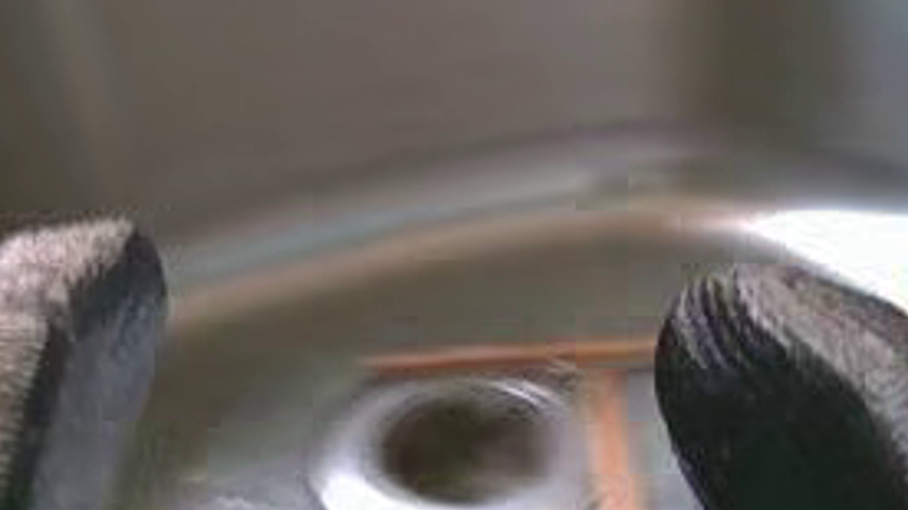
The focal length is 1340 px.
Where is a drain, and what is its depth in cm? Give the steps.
Location: (462, 468)
Endpoints: (314, 468), (583, 468)
Size in the image = 583 − 314 = 269 px
Physical size ≈ 9.2 cm
Depth = focal length × physical size / size in the image = 1340 × 9.2 / 269 = 45.8 cm
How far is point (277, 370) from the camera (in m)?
0.51
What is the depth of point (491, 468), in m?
0.45
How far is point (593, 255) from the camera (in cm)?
53.5
